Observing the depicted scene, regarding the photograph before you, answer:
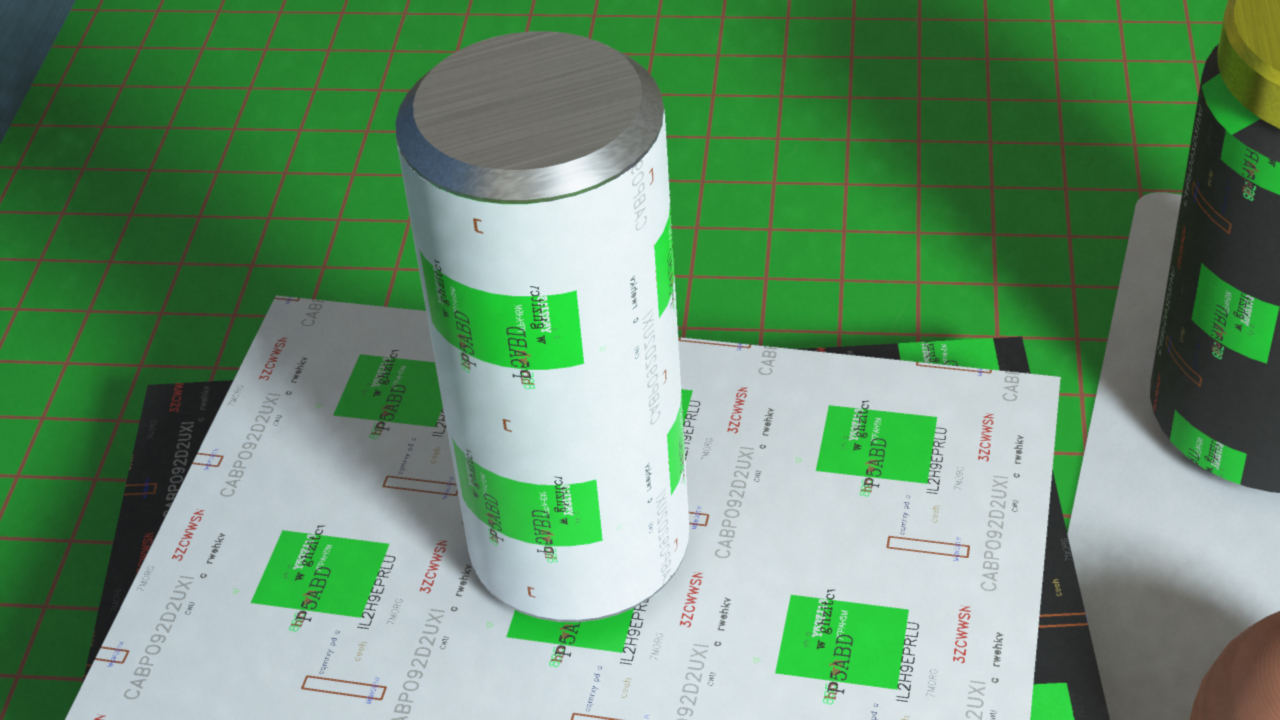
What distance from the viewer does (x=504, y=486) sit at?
1.444 ft

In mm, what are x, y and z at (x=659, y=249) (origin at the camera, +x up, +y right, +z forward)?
(22, 4, 410)

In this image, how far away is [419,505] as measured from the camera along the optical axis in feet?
1.648

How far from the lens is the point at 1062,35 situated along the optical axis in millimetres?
704

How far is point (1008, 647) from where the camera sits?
0.461m

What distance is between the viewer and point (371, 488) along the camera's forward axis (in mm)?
507

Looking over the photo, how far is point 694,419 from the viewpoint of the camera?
1.700 feet

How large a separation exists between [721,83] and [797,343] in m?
0.132

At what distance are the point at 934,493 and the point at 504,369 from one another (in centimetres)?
13.3

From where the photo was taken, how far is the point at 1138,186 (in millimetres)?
644

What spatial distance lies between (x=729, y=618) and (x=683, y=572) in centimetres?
1.8

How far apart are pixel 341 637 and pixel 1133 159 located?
12.54 inches

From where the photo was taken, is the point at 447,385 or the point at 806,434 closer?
the point at 447,385

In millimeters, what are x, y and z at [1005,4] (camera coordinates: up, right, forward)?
(126, 130, 720)

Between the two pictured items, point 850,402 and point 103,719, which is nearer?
point 103,719

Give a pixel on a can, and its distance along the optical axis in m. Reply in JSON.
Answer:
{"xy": [552, 316], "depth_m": 0.401}

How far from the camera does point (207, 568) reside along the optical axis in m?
0.491

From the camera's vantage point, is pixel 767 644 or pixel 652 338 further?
pixel 767 644
